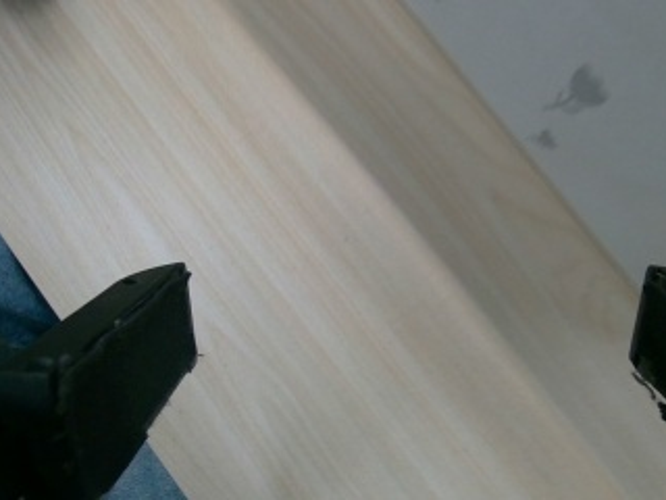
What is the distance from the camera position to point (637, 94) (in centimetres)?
16.1

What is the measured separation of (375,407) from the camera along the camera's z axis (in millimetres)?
251

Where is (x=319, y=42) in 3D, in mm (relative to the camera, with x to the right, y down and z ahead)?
(-8, -127, 278)

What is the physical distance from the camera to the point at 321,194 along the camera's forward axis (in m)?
0.27

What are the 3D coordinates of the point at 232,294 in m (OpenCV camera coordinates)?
(-0.057, 0.026, 0.263)

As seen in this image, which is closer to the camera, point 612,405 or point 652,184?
point 652,184

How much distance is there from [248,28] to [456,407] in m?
0.26

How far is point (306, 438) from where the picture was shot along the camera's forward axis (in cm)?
25.1

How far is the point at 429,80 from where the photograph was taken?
27.1cm

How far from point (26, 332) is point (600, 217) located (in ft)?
1.20

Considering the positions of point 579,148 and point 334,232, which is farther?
point 334,232

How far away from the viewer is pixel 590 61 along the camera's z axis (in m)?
0.17

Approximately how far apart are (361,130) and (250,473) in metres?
0.20

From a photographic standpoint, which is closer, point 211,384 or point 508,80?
point 508,80

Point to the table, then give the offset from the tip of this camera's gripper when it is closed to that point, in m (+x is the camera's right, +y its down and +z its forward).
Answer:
[294,230], offset (-0.040, -0.018, 0.154)

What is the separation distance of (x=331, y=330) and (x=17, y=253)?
7.30 inches

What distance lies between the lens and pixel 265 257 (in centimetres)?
26.4

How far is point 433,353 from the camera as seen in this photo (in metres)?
0.25
